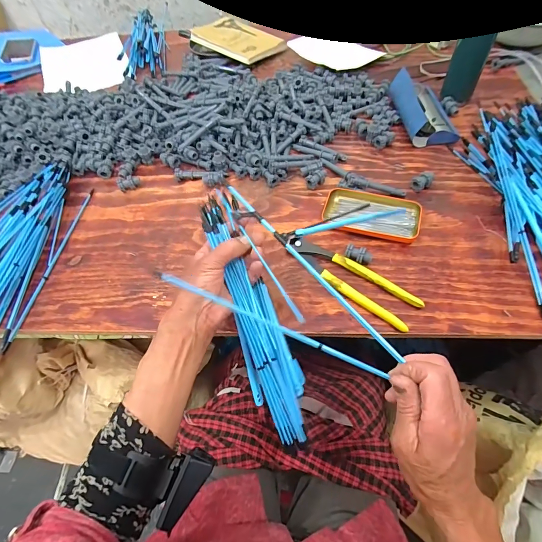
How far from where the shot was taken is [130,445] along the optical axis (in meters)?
0.318

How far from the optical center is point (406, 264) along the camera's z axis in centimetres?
48.5

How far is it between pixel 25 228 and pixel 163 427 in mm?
429

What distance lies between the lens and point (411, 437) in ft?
0.939

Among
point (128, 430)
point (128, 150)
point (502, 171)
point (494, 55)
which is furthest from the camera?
point (494, 55)

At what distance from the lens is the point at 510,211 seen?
0.496m

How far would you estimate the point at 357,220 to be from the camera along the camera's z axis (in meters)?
0.405

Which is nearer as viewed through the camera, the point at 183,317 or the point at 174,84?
the point at 183,317

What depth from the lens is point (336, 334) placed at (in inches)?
16.96

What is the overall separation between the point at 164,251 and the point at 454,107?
0.622 meters

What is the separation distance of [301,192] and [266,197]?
0.063 m

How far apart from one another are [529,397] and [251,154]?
1080 mm

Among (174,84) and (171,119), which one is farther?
(174,84)

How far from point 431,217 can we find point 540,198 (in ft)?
0.497

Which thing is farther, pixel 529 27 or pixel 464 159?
pixel 529 27

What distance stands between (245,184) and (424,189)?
311 millimetres

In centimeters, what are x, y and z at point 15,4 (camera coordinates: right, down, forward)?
(-144.9, -151.0, 191.1)

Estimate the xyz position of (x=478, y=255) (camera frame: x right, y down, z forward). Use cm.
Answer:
(30.5, -2.4, 48.3)

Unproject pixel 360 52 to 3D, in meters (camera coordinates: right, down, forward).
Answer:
(0.218, -0.529, 0.802)

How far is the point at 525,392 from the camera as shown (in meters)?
0.993

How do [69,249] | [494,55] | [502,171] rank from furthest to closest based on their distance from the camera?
[494,55]
[69,249]
[502,171]

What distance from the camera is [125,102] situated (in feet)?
2.361

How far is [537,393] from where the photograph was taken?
985mm
